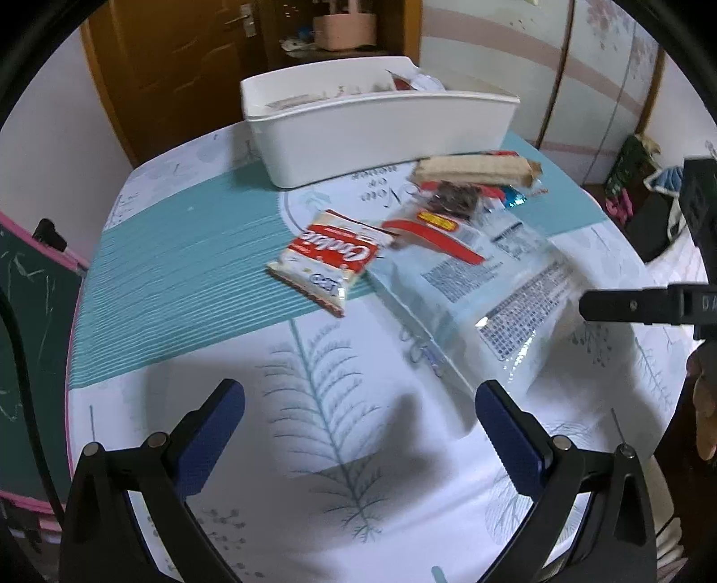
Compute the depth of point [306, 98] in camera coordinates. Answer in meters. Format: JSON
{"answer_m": 0.303}

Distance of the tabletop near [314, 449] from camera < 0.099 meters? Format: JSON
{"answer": false}

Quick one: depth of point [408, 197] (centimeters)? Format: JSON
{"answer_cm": 24.0}

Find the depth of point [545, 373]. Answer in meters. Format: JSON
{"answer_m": 0.152}

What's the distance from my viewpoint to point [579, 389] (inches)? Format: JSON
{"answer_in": 5.6}

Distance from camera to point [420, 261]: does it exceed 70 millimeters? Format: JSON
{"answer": true}

